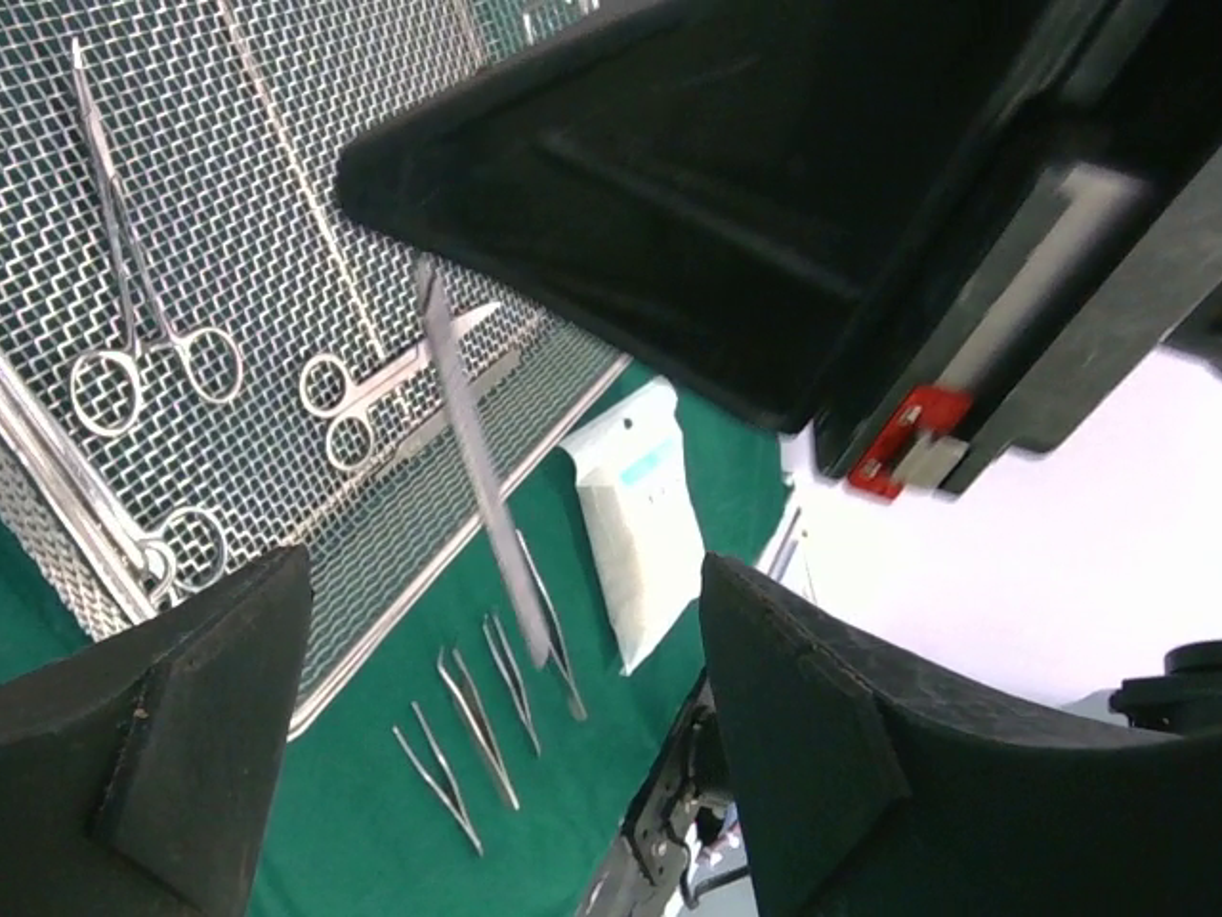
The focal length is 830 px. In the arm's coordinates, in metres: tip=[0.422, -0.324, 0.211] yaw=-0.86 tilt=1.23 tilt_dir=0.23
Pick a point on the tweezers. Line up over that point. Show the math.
Tweezers: at (451, 797)
Where the gripper would land: (43, 557)
Offset right in the picture ~ 0.205 m
Offset up in the picture ~ -0.119 m
Picture right, in the arm's axes = (cos(yaw), sin(yaw)) = (cos(-0.86), sin(-0.86)) = (0.652, -0.758)
Picture up, in the arm's axes = (-sin(yaw), cos(yaw)) = (0.758, 0.652)
Move = offset right * picture right + offset up * picture up = 0.205 * (0.652, -0.758) + (-0.119) * (0.758, 0.652) = (0.043, -0.233) m
New position = tip + move = (0.422, -0.324) + (0.043, -0.233) = (0.465, -0.557) m
Distance to move = sqrt(0.043**2 + (-0.233)**2) = 0.237 m
Lined up already (within 0.02 m)? 0.237 >= 0.02, so no
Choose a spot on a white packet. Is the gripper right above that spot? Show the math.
White packet: at (625, 449)
Where the gripper would land: (43, 557)
Offset right in the picture ~ 0.316 m
Offset up in the picture ~ 0.065 m
Picture right, in the arm's axes = (cos(yaw), sin(yaw)) = (cos(-0.86), sin(-0.86)) = (0.652, -0.758)
Picture up, in the arm's axes = (-sin(yaw), cos(yaw)) = (0.758, 0.652)
Move = offset right * picture right + offset up * picture up = 0.316 * (0.652, -0.758) + 0.065 * (0.758, 0.652) = (0.255, -0.197) m
New position = tip + move = (0.422, -0.324) + (0.255, -0.197) = (0.677, -0.521) m
Distance to move = sqrt(0.255**2 + (-0.197)**2) = 0.322 m
Lined up (within 0.02 m)? 0.322 >= 0.02, so no
